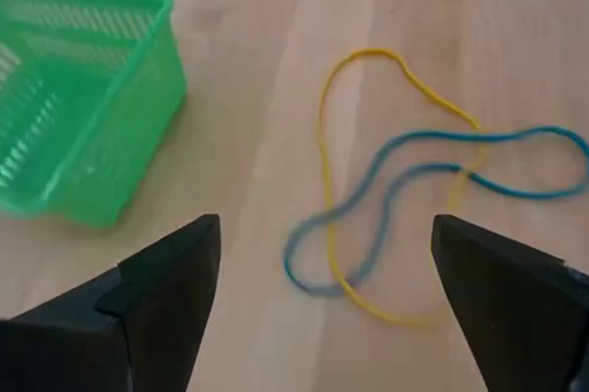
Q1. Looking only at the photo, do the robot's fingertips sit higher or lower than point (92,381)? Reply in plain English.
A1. The robot's fingertips are higher in the photo.

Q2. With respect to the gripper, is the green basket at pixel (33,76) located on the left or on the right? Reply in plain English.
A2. Aligning the TCP with the green basket at pixel (33,76) requires a shift to the left.

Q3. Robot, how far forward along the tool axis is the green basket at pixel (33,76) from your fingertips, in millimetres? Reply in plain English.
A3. Only counting the approach direction, the green basket at pixel (33,76) is forward of the fingertip plane by 171 millimetres.

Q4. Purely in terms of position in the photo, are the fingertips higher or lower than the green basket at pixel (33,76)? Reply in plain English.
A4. In the photo, the fingertips appear lower than the green basket at pixel (33,76).

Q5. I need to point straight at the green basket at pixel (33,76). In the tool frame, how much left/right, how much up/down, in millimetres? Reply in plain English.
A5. Aligning the claw with the green basket at pixel (33,76) in the gripper's frame takes 178 millimetres to the left and 22 millimetres up.

